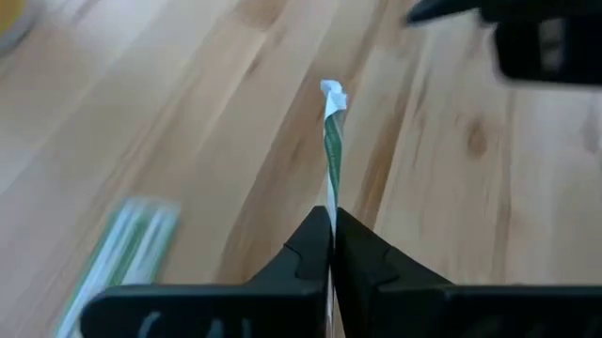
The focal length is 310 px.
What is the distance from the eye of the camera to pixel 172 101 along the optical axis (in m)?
0.235

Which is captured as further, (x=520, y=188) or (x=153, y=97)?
(x=520, y=188)

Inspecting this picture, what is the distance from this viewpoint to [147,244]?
0.634 feet

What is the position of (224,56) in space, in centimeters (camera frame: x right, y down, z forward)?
(-6.8, -9.8, 26.0)

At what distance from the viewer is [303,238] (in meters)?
0.079

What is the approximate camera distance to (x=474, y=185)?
0.252m

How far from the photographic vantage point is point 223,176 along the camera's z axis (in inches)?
8.62

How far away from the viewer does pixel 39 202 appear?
0.192 m

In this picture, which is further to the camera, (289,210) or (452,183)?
(452,183)

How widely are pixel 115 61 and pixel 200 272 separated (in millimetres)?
181

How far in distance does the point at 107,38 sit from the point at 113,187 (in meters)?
0.132

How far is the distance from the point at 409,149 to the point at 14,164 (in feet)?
0.936

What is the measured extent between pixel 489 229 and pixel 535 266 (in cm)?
4.3

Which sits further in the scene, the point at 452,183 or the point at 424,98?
the point at 424,98

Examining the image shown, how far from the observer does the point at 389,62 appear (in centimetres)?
29.1

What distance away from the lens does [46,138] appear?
20.8cm

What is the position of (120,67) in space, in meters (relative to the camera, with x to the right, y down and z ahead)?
(-0.145, -0.083, 0.239)

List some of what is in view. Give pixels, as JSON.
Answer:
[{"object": "narrow green-and-white oblong packet", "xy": [331, 141]}]
